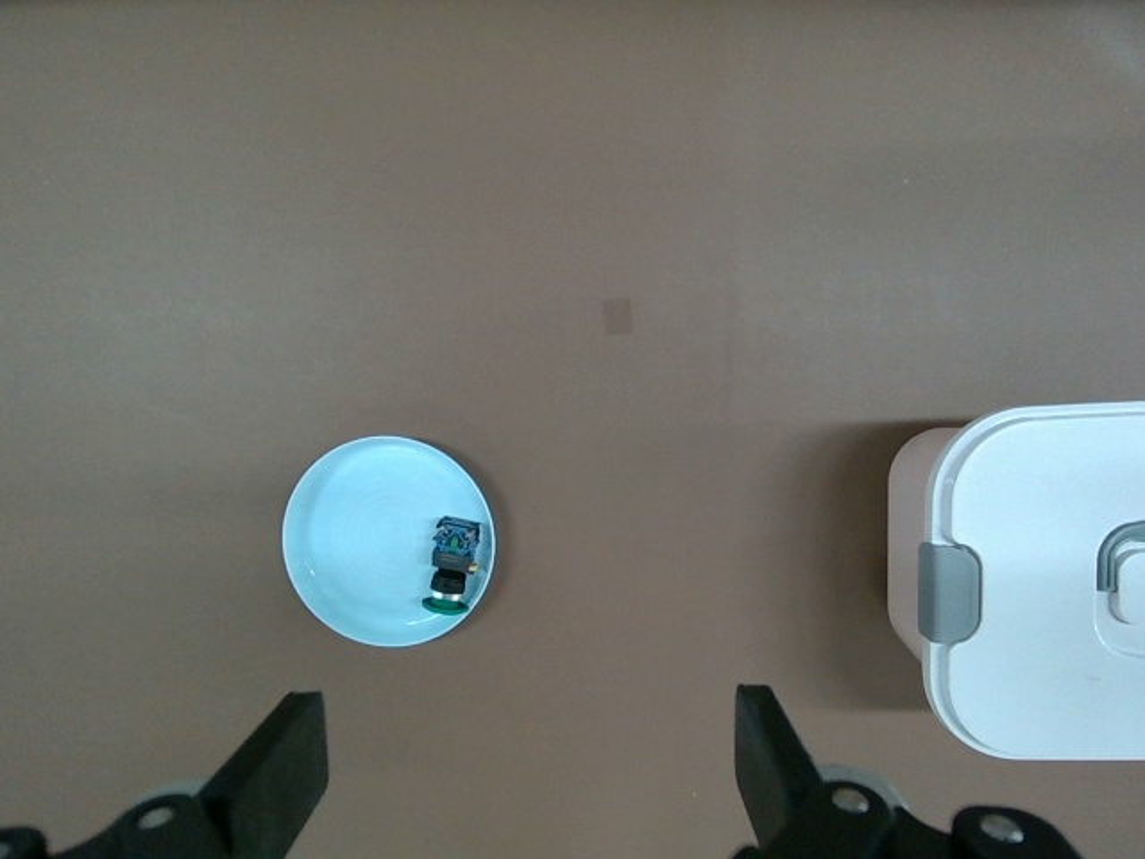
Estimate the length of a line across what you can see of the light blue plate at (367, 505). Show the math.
Actual span ≈ 18.3 cm
Edges: (389, 437), (389, 645)
Span in the image = 645 - 437 = 208 px
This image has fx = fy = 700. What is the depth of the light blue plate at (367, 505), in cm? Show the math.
Depth = focal length × actual span / span in the image = 700 × 18.3 / 208 = 61.6 cm
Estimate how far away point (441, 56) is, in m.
0.574
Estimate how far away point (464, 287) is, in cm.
59.1
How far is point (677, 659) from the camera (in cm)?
61.5
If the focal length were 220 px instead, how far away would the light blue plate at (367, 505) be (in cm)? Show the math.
Depth = focal length × actual span / span in the image = 220 × 18.3 / 208 = 19.4 cm
